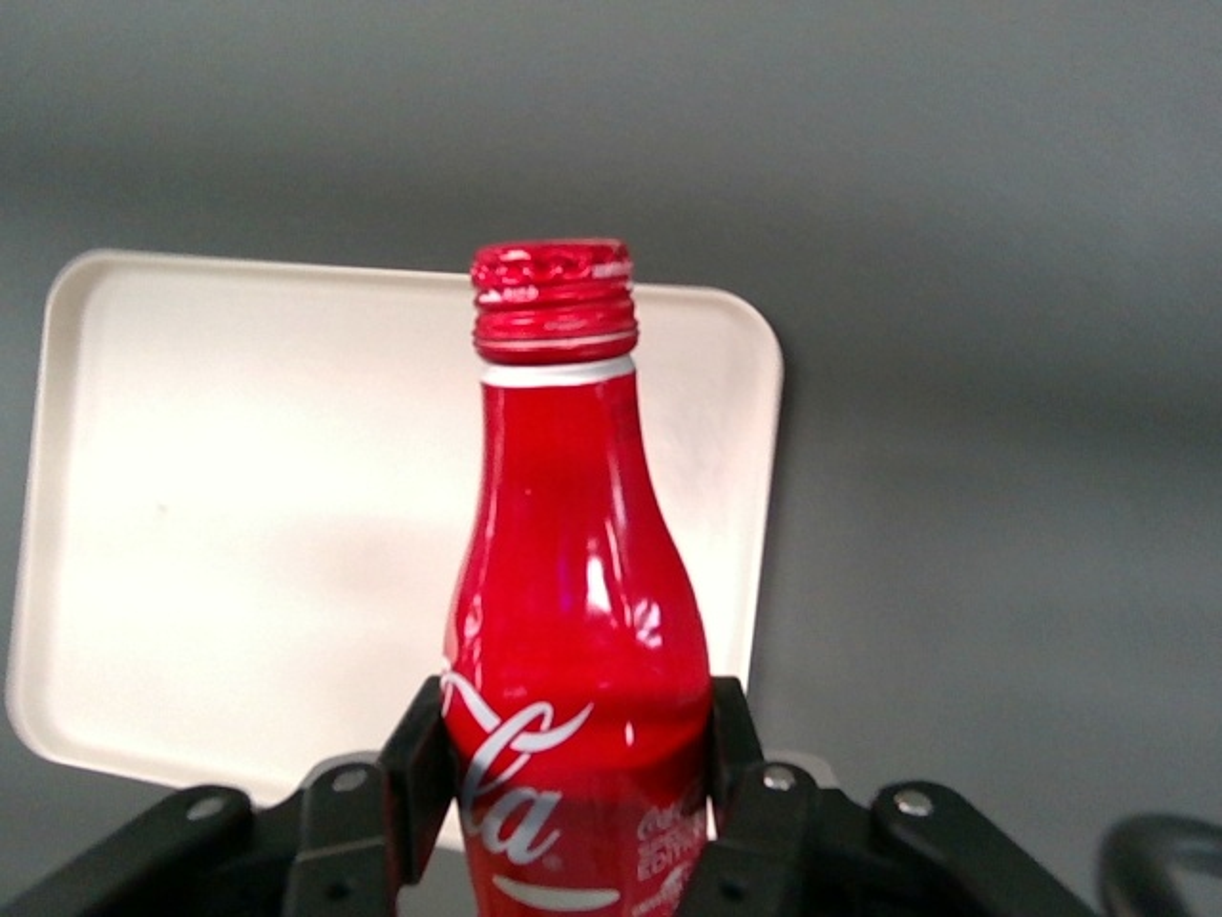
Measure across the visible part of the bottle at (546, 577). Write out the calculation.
Physical size ≈ 3.9 cm
Opposite edges: (461, 577), (688, 577)
Size in the image = 688 - 461 = 227 px
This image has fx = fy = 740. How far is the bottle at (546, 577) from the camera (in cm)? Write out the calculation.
Depth = focal length * physical size / size in the image = 740 * 3.9 / 227 = 12.7 cm
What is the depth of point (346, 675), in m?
0.361
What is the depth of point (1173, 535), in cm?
30.8
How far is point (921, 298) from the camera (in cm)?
32.7
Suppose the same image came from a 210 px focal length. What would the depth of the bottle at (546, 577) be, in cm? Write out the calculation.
Depth = focal length * physical size / size in the image = 210 * 3.9 / 227 = 3.6 cm
